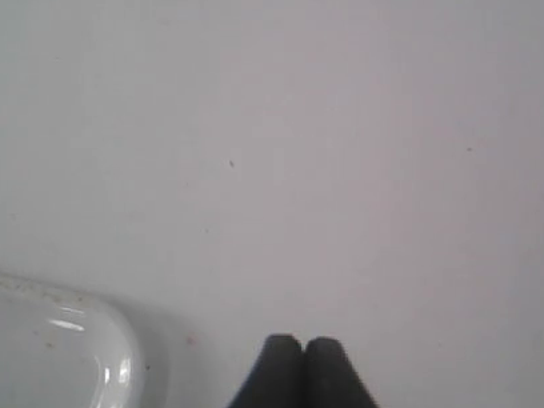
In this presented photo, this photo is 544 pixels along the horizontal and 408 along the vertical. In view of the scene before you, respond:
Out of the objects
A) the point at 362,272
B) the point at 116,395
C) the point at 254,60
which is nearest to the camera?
the point at 116,395

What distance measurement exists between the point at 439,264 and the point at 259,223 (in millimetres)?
81

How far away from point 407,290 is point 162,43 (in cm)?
16.3

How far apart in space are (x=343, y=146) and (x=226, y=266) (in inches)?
3.08

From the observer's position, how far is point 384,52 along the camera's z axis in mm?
323

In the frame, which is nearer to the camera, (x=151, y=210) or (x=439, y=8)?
(x=151, y=210)

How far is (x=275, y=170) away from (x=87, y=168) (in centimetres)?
8.2

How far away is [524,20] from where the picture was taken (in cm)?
33.4

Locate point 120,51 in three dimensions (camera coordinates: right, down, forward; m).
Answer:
(-0.071, -0.072, 0.315)

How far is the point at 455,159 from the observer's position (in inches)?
11.91

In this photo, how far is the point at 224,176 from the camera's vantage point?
0.966 feet

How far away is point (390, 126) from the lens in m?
0.308

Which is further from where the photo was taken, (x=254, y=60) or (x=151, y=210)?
(x=254, y=60)

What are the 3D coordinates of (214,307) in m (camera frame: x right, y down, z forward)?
(-0.024, 0.043, 0.273)

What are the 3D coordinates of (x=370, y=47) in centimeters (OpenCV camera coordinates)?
(4.8, -7.7, 32.3)

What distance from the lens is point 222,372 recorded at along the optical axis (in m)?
0.263

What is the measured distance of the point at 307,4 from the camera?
1.086 feet

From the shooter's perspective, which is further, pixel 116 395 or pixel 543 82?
pixel 543 82

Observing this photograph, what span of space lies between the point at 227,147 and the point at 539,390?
169 millimetres

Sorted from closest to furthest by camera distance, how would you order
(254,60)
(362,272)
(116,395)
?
(116,395), (362,272), (254,60)

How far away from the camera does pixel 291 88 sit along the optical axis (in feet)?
1.026

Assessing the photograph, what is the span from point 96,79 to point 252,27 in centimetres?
7.8

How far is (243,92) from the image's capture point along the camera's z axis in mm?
311
